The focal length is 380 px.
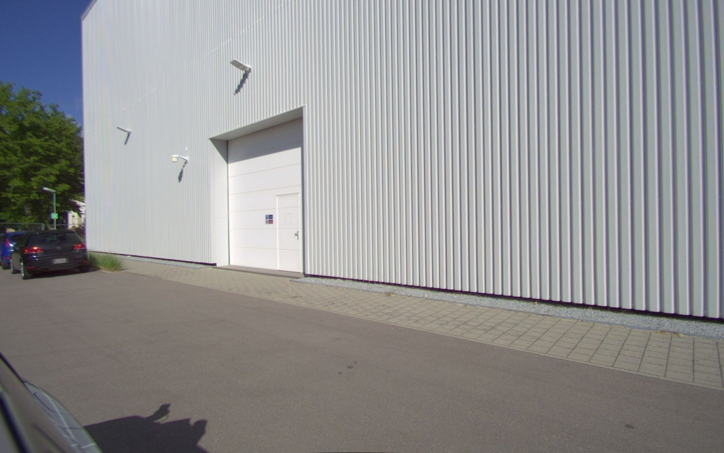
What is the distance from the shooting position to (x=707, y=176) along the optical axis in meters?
4.62

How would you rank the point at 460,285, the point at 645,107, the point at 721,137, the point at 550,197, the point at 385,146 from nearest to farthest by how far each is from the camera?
1. the point at 721,137
2. the point at 645,107
3. the point at 550,197
4. the point at 460,285
5. the point at 385,146

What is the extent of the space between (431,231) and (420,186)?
90cm

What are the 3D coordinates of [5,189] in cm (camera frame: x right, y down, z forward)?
(-3353, -334, 3595)

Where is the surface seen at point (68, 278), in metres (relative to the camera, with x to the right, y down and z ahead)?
(-8.94, 1.60, 11.68)

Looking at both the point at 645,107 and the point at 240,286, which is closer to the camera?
the point at 645,107

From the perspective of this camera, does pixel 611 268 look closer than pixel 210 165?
Yes

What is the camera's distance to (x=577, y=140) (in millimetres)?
5585

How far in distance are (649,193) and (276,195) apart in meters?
9.16

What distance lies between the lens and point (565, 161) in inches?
222

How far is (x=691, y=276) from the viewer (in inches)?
186

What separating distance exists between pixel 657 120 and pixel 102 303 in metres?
9.91

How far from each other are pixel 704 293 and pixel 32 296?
41.2 ft

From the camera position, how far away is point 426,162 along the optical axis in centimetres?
727

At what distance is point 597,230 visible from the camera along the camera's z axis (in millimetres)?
5418

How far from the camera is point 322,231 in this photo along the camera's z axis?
9.20 m

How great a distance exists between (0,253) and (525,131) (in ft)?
62.7

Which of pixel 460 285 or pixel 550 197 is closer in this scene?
pixel 550 197

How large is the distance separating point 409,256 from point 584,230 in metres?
3.09

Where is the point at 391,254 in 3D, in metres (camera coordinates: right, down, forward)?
(0.74, 0.59, 7.85)

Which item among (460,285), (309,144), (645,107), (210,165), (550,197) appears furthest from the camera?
(210,165)

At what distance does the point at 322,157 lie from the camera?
9.21 m

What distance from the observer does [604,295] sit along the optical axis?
5340 mm
